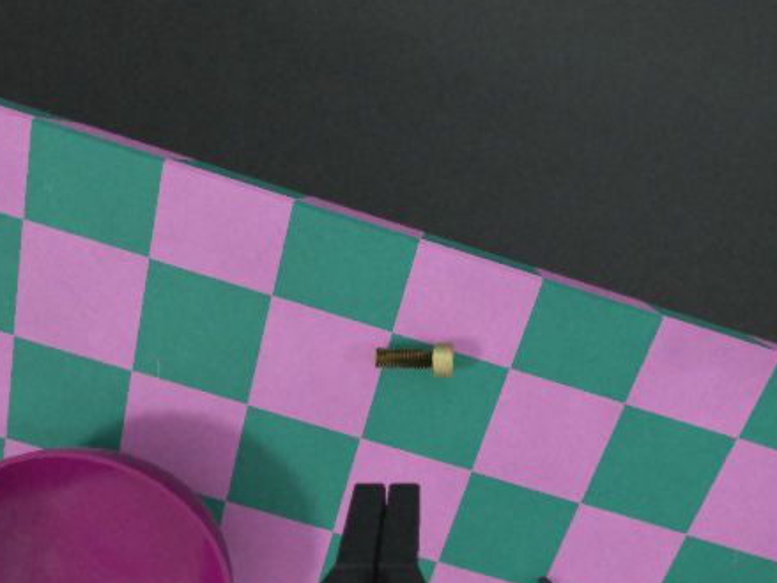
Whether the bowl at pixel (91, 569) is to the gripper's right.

no

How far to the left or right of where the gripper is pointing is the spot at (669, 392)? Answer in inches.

From here, 4.9in right.

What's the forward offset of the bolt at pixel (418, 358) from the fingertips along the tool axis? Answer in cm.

10.5cm in the pointing direction.

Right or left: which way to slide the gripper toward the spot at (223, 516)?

Left.

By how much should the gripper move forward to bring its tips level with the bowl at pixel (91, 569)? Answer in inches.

Approx. 4.7in.

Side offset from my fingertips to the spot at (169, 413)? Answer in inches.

It comes to 4.8in left.

